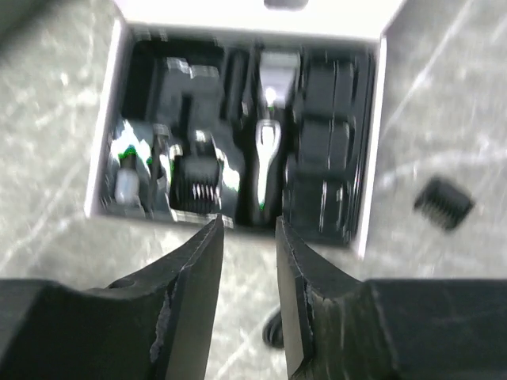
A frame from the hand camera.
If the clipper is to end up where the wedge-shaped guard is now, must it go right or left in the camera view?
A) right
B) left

A) right

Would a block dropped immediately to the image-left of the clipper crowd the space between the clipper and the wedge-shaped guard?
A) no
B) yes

A) no

